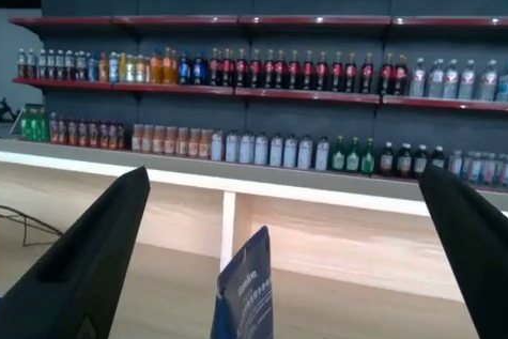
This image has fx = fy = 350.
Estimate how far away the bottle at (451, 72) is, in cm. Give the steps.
Real span: about 20.1 cm
Edges: (449, 98), (453, 59)
Apparent span = sqrt((453 - 449)^2 + (98 - 59)^2) = 39 px
Distance from the camera = focal length * real span / apparent span = 350 * 20.1 / 39 = 180.4 cm
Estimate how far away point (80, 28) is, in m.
2.15
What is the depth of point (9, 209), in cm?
80.7
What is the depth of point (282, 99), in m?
2.22
